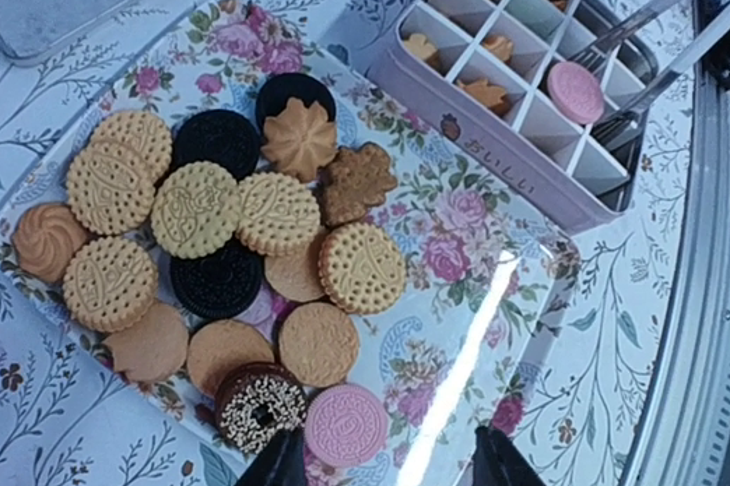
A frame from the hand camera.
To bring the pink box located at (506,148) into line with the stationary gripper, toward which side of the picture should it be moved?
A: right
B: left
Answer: B
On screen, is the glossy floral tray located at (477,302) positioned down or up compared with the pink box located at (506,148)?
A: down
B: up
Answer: A
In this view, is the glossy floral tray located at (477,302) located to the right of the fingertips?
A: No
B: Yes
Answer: B
